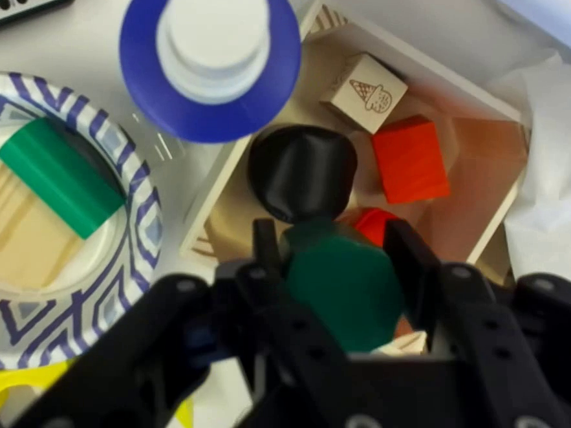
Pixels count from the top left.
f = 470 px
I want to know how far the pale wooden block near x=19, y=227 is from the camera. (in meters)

The pale wooden block near x=19, y=227 sits about 0.265 meters away.

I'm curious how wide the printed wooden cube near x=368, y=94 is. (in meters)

Somewhere near 0.032 meters.

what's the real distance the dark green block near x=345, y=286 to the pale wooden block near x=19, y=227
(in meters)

About 0.197 meters apart.

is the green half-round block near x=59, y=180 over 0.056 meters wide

no

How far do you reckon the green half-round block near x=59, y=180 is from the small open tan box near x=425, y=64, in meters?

About 0.186 meters, straight-line.

